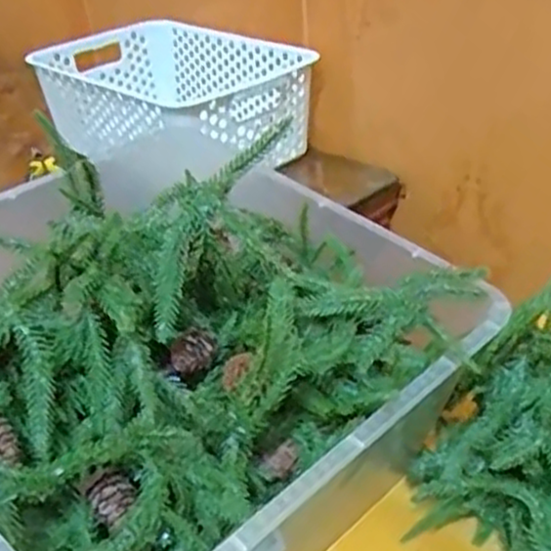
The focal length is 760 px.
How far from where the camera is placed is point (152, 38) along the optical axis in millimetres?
1032

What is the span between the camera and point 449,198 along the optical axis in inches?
33.94

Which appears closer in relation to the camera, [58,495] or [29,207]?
[58,495]

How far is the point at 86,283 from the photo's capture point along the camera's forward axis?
0.389 m

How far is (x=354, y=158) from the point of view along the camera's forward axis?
2.855 feet

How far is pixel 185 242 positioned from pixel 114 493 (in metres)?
0.133

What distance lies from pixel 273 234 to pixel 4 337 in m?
0.197

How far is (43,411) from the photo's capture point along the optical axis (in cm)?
37.6

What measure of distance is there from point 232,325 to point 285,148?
0.466m

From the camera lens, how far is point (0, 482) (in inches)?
13.53

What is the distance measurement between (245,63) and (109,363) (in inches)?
25.75

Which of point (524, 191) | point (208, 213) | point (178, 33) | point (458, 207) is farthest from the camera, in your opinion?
point (178, 33)

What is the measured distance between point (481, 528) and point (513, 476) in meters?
0.055

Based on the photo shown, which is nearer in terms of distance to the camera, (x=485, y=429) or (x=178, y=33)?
(x=485, y=429)

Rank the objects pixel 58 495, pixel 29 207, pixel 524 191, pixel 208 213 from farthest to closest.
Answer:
pixel 524 191, pixel 29 207, pixel 208 213, pixel 58 495

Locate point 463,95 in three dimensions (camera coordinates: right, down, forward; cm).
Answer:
(19.8, -19.0, 81.5)

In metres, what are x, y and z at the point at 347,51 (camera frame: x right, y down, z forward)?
(0.078, -0.244, 0.844)

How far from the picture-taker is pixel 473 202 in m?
0.815

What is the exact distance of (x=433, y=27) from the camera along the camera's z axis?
0.791m

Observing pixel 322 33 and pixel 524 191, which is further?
pixel 322 33

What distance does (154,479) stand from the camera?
359mm

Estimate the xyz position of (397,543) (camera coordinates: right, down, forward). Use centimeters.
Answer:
(7.5, 16.5, 46.4)
